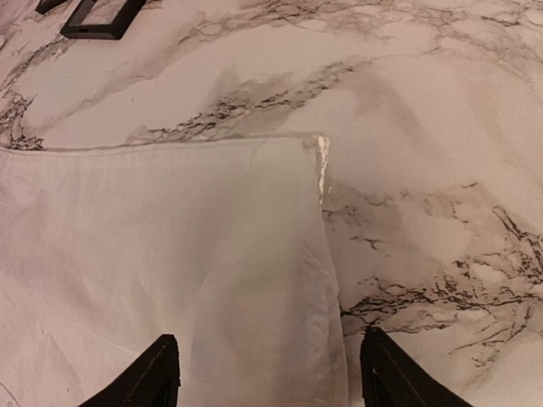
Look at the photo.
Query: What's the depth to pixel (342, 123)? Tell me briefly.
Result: 4.6 inches.
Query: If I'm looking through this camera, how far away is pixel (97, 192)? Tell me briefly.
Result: Looks like 5.4 inches.
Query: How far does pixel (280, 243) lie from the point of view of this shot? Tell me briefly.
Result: Depth: 4.5 inches.
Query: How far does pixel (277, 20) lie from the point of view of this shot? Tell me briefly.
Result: Maybe 5.1 inches.
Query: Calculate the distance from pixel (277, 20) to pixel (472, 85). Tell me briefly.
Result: Just about 4.0 inches.
